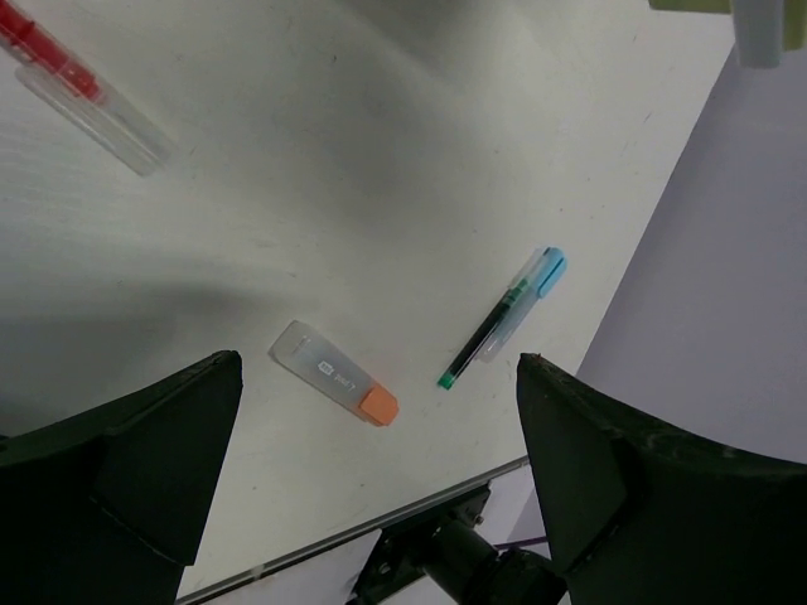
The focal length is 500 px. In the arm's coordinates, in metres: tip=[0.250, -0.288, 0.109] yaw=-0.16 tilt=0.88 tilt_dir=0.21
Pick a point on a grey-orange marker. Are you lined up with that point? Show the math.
Grey-orange marker: pixel (334, 373)
Where the gripper would land if lowered vertically: (212, 262)
Gap right in the image ≈ 0.047 m
Gap up in the image ≈ -0.084 m
Image right, in the arm's axes = (cos(yaw), sin(yaw)) = (cos(-0.16), sin(-0.16)) = (0.987, -0.159)
Image up, in the arm's axes = (-sin(yaw), cos(yaw)) = (0.159, 0.987)
Move = gap right × image right + gap up × image up = 0.047 × (0.987, -0.159) + (-0.084) × (0.159, 0.987) = (0.033, -0.090) m
Goal = tip + move = (0.250, -0.288) + (0.033, -0.090) = (0.283, -0.378) m
Distance to move = √(0.033² + (-0.090)²) = 0.096 m
Lined up (within 0.02 m)? 0.096 ≥ 0.02, so no
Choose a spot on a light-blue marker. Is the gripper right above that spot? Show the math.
Light-blue marker: pixel (542, 267)
Where the gripper would land if lowered vertically: (212, 262)
Gap right in the image ≈ 0.274 m
Gap up in the image ≈ -0.112 m
Image right, in the arm's axes = (cos(yaw), sin(yaw)) = (cos(-0.16), sin(-0.16)) = (0.987, -0.159)
Image up, in the arm's axes = (-sin(yaw), cos(yaw)) = (0.159, 0.987)
Move = gap right × image right + gap up × image up = 0.274 × (0.987, -0.159) + (-0.112) × (0.159, 0.987) = (0.253, -0.154) m
Goal = tip + move = (0.250, -0.288) + (0.253, -0.154) = (0.503, -0.442) m
Distance to move = √(0.253² + (-0.154)²) = 0.296 m
Lined up (within 0.02 m)? 0.296 ≥ 0.02, so no
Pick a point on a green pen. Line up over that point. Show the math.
Green pen: pixel (482, 338)
Where the gripper would land if lowered vertically: (212, 262)
Gap right in the image ≈ 0.199 m
Gap up in the image ≈ -0.147 m
Image right, in the arm's axes = (cos(yaw), sin(yaw)) = (cos(-0.16), sin(-0.16)) = (0.987, -0.159)
Image up, in the arm's axes = (-sin(yaw), cos(yaw)) = (0.159, 0.987)
Move = gap right × image right + gap up × image up = 0.199 × (0.987, -0.159) + (-0.147) × (0.159, 0.987) = (0.173, -0.177) m
Goal = tip + move = (0.250, -0.288) + (0.173, -0.177) = (0.423, -0.465) m
Distance to move = √(0.173² + (-0.177)²) = 0.248 m
Lined up to begin with (within 0.02 m)? 0.248 ≥ 0.02, so no
